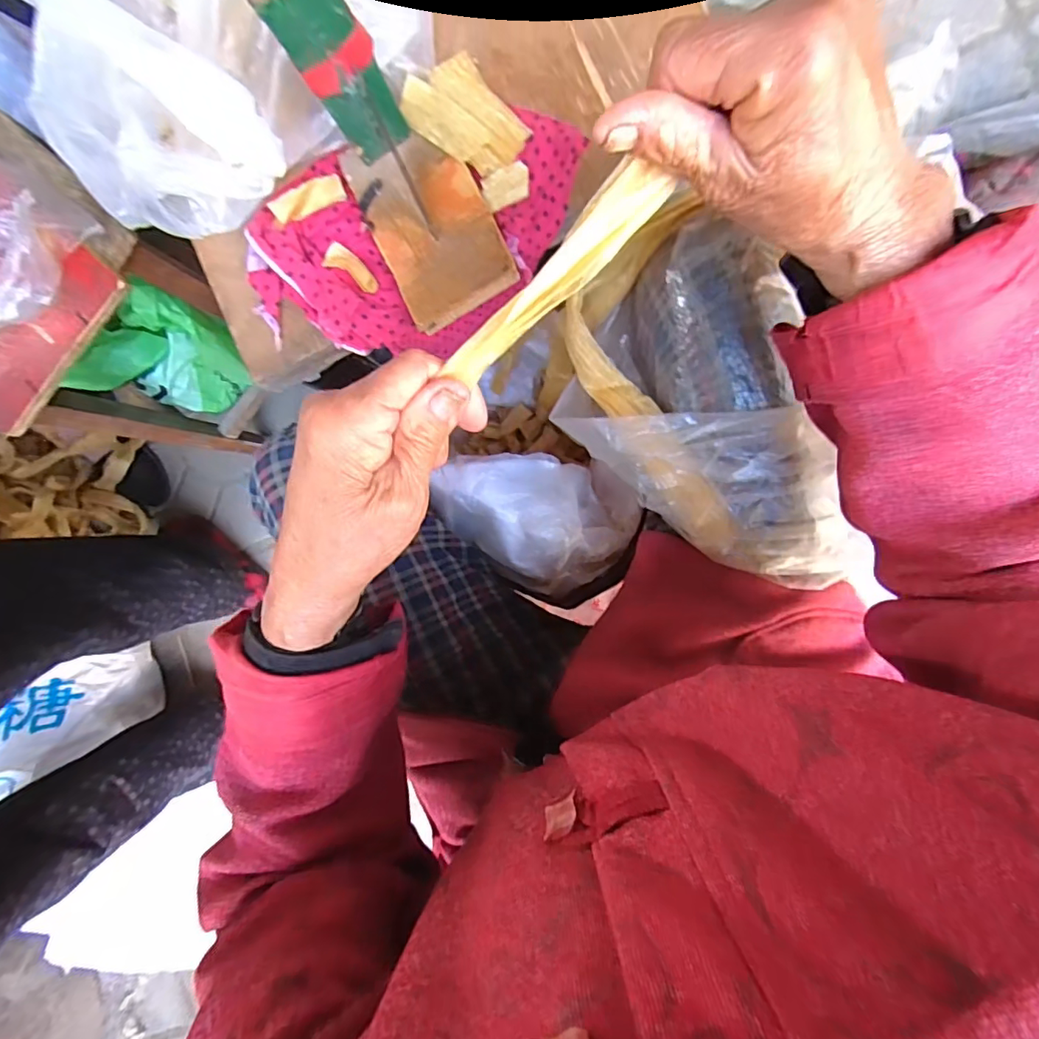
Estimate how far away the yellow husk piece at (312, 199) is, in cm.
36.6
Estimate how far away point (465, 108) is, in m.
0.34
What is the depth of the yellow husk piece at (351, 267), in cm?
37.1
